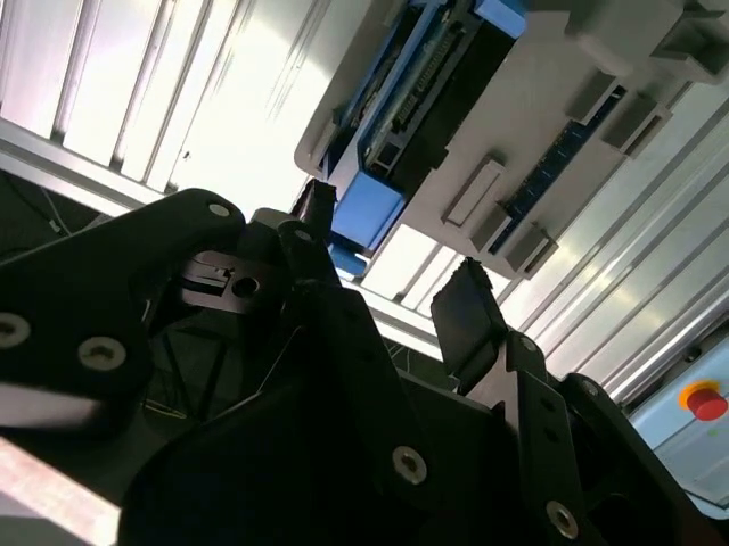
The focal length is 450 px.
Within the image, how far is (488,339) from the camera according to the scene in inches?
4.91

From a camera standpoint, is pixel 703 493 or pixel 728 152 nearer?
pixel 728 152

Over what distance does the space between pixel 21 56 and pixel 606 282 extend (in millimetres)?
461

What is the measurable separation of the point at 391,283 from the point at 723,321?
1.034 feet

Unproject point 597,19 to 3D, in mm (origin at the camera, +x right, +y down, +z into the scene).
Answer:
(82, -88, 156)

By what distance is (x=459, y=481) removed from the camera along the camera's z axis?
0.074m

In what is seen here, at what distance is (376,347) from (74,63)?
309 millimetres

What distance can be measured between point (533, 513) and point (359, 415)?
0.029 m

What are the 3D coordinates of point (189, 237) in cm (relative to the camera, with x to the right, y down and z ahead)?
(-3.4, -0.7, 8.9)

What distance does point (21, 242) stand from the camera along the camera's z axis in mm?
1204

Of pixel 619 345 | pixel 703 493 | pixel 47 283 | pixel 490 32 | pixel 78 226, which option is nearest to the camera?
pixel 47 283

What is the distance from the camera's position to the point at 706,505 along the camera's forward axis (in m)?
0.506

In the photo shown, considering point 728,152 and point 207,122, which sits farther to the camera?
point 728,152

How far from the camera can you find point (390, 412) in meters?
0.070

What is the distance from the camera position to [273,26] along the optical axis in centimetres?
27.8

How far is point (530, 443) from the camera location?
7.9 centimetres

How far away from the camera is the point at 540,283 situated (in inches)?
15.22

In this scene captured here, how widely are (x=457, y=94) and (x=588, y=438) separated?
4.53 inches

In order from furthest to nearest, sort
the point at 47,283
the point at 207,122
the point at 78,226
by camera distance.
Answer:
the point at 78,226
the point at 207,122
the point at 47,283

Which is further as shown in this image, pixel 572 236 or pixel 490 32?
pixel 572 236

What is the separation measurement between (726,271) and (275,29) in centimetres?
41.5

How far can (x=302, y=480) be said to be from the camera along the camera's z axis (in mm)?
64

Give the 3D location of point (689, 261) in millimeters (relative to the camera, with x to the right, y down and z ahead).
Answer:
(279, -8, 382)
